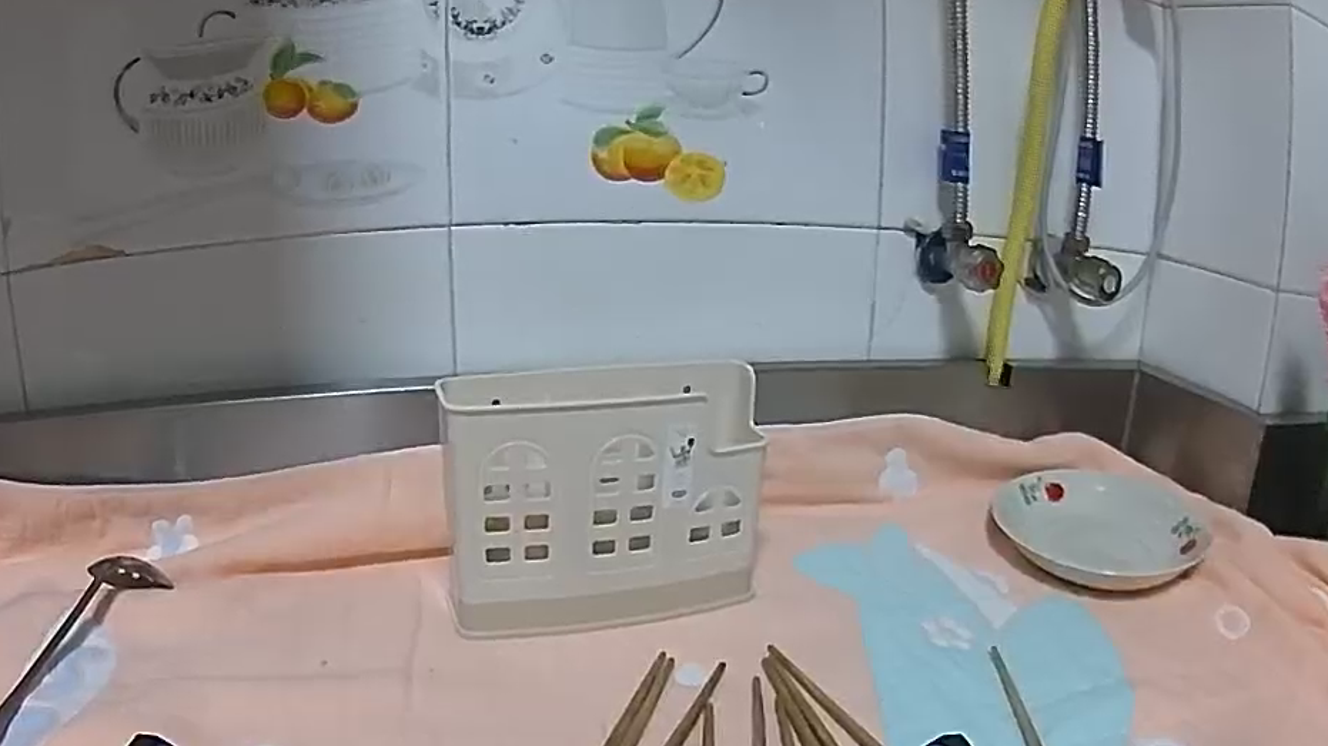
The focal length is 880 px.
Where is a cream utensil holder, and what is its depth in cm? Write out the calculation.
Location: (599, 501)
Edge pixels: (445, 507), (758, 487)
Apparent size = √((758 − 445)² + (507 − 487)²) = 314 px
Real size ≈ 18.8 cm
Depth = focal length × real size / apparent size = 880 × 18.8 / 314 = 52.7 cm
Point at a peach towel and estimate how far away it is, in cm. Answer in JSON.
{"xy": [328, 715], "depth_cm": 43.6}
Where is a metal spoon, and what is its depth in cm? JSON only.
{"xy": [43, 672], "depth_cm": 43.9}
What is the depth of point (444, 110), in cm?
55.1
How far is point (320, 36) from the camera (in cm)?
51.6
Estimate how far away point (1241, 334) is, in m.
0.582
